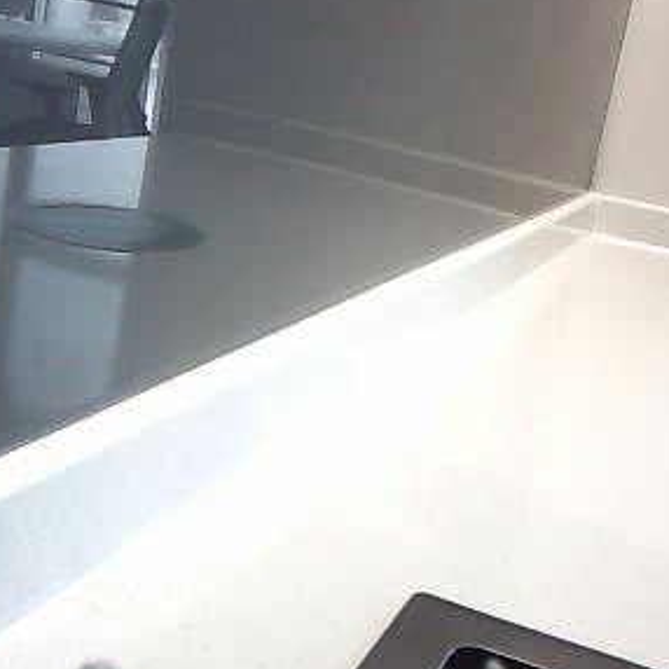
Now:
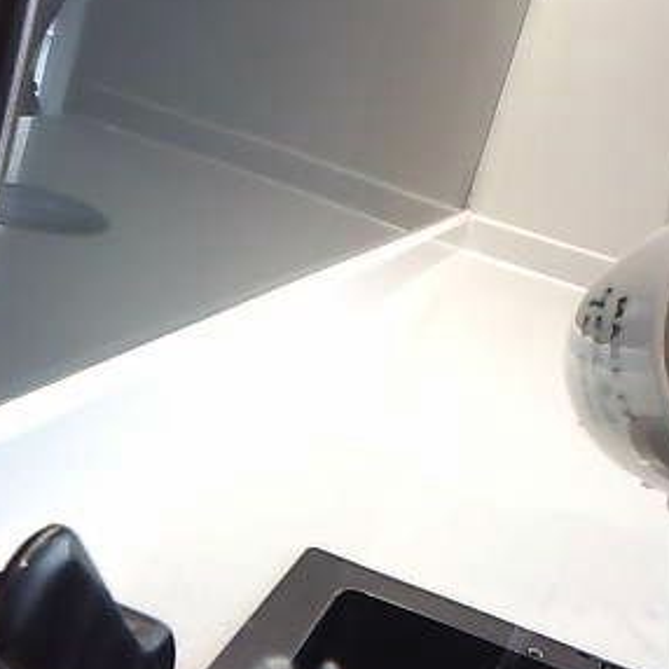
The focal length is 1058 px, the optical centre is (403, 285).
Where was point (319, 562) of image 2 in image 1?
[429, 611]
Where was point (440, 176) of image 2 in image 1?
[557, 158]
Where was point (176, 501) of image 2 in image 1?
[261, 545]
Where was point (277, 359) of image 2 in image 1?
[384, 370]
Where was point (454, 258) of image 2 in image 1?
[585, 243]
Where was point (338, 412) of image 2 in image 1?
[456, 425]
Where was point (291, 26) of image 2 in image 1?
out of view
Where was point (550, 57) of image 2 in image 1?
out of view
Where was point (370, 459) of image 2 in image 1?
[495, 476]
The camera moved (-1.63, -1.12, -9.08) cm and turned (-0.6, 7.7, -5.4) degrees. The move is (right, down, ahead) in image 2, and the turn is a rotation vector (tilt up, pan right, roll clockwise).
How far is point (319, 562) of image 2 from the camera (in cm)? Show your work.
In image 1: (429, 611)
Lens distortion: small
Corrected for the turn = (429, 611) rotated by (0.6, -7.7, 5.4) degrees = (256, 596)
Disparity in x = 256 - 319 = -63 px
Pixels from centre = 256 - 403 = -147 px
Depth = (focal length * move right - pixels from centre * move ahead) / disparity = (1058 * (-1.63) - (-147) * (-9.08)) / (-63) = (-1724.54 - 1334.76) / (-63) = -3059.3 / (-63) = 48.6 cm
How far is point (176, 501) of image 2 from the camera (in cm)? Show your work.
In image 1: (261, 545)
Lens distortion: small
Corrected for the turn = (261, 545) rotated by (0.6, -7.7, 5.4) degrees = (89, 519)
Disparity in x = 89 - 176 = -87 px
Pixels from centre = 89 - 403 = -314 px
Depth = (focal length * move right - pixels from centre * move ahead) / disparity = (1058 * (-1.63) - (-314) * (-9.08)) / (-87) = (-1724.54 - 2851.12) / (-87) = -4575.66 / (-87) = 52.6 cm
